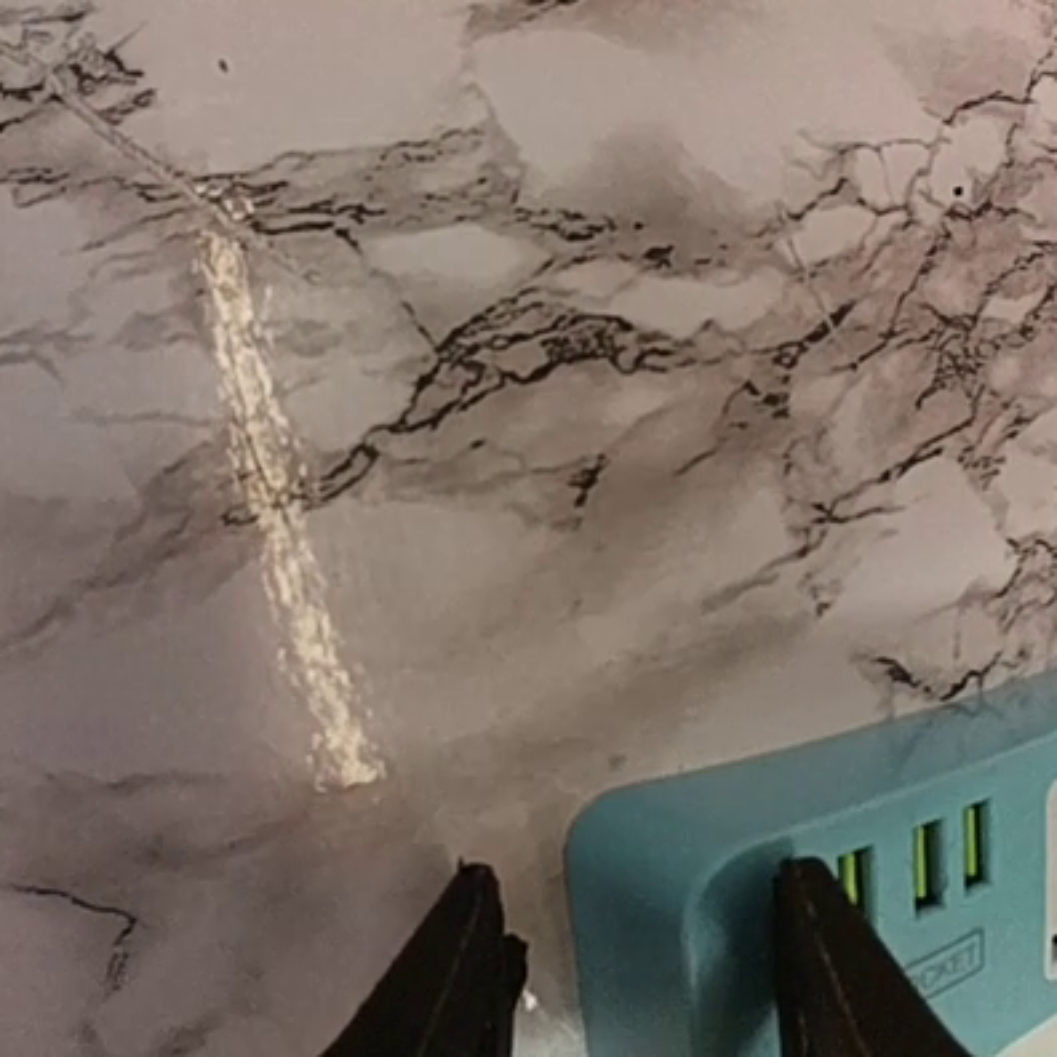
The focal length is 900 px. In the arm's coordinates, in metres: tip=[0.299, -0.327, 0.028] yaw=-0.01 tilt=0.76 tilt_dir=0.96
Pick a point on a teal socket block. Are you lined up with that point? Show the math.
Teal socket block: at (924, 810)
Spot straight below the gripper: (645, 903)
Gap right in the image ≈ 0.036 m
Gap up in the image ≈ 0.007 m
Image right, in the arm's axes = (cos(yaw), sin(yaw)) = (cos(-0.01), sin(-0.01)) = (1.000, -0.010)
Image up, in the arm's axes = (-sin(yaw), cos(yaw)) = (0.010, 1.000)
Move = gap right × image right + gap up × image up = 0.036 × (1.000, -0.010) + 0.007 × (0.010, 1.000) = (0.036, 0.007) m
Target = tip + move = (0.299, -0.327) + (0.036, 0.007) = (0.335, -0.320) m
Distance to move = √(0.036² + 0.007²) = 0.037 m
Lined up (within 0.02 m)? 0.037 ≥ 0.02, so no
